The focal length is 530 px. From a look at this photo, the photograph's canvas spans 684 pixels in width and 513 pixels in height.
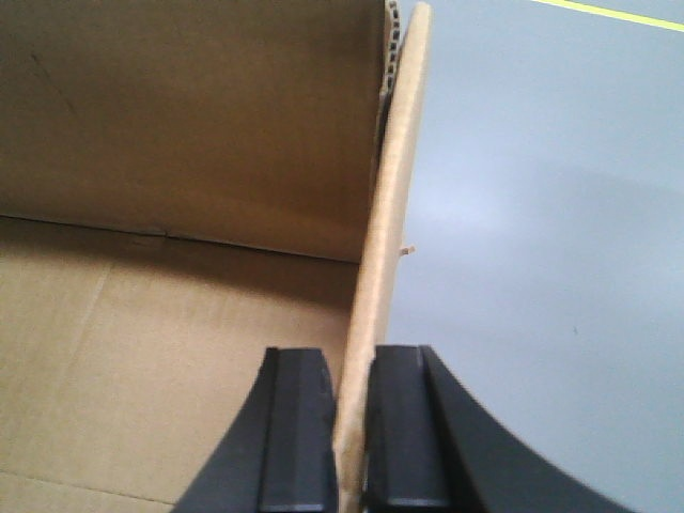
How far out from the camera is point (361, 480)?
0.094 meters

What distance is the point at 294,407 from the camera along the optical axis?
9.1cm

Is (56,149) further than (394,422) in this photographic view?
Yes

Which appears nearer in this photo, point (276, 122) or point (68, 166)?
point (276, 122)

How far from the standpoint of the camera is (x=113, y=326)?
1.064ft

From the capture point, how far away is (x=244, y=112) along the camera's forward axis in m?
0.232

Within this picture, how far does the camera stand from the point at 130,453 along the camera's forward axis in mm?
287

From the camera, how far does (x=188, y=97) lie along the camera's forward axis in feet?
0.753

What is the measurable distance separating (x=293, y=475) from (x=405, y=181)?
9.3 centimetres

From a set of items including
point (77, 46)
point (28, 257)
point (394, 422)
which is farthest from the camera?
point (28, 257)

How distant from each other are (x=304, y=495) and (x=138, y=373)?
0.267 m

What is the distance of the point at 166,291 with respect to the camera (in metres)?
0.334

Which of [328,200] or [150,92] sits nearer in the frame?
[150,92]

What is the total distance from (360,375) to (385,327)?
0.034 m

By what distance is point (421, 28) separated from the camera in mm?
153

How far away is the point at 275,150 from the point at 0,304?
0.212m

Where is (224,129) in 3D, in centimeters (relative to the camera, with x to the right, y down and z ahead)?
(-5.5, -5.1, 24.9)

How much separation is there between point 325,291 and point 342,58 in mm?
186

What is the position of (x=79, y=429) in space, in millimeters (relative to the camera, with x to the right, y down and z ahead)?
(-145, 105, 294)

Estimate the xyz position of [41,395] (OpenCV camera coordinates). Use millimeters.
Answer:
(-172, 90, 304)

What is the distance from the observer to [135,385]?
0.306 meters

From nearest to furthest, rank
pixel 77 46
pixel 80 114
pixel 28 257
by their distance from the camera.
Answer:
pixel 77 46, pixel 80 114, pixel 28 257

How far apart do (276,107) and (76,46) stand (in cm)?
8.0
